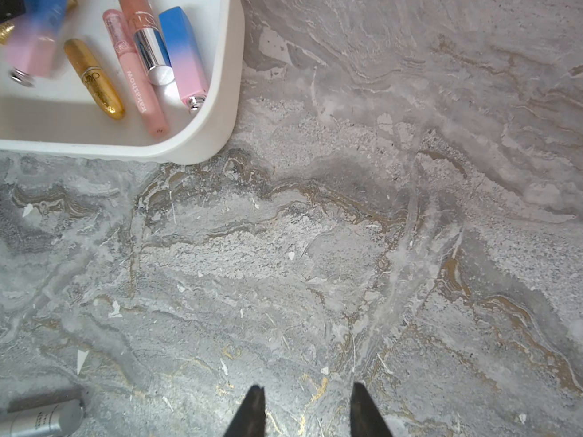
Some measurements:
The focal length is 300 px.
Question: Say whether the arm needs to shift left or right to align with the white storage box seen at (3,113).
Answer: Left

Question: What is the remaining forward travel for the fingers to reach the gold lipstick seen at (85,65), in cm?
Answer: 21.0cm

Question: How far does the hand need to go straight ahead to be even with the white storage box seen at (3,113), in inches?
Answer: 8.9in

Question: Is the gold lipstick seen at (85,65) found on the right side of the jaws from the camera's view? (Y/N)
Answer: N

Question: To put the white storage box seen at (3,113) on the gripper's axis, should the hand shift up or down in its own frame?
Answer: Up

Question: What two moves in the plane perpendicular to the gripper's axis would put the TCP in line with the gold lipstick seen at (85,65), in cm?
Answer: Left 18.5cm, then up 9.4cm

